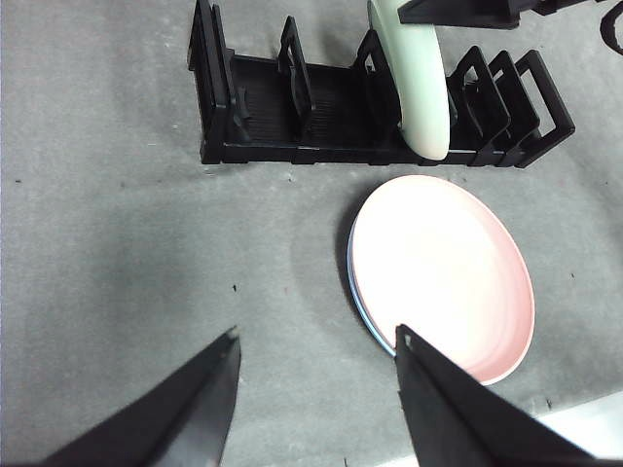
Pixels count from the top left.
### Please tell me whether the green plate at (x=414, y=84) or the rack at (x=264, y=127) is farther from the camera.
rack

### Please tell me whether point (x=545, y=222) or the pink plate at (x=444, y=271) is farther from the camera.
point (x=545, y=222)

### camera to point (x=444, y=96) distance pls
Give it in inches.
13.8

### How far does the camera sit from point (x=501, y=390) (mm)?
412

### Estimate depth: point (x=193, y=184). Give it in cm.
38.4

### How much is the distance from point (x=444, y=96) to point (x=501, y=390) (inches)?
10.7

